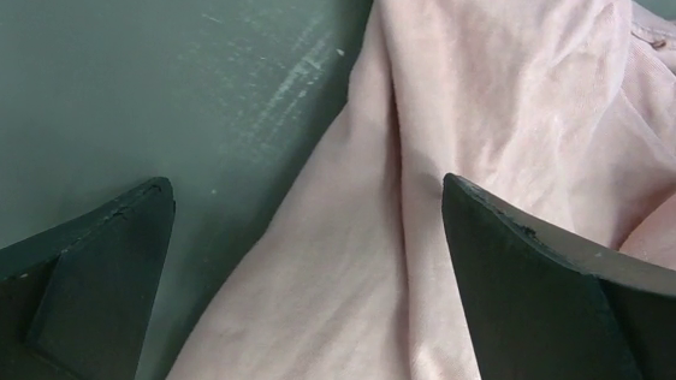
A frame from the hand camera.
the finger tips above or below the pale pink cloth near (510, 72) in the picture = below
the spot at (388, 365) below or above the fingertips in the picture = below
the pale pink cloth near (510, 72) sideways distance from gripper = right 72 mm
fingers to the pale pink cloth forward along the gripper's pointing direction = 40 mm
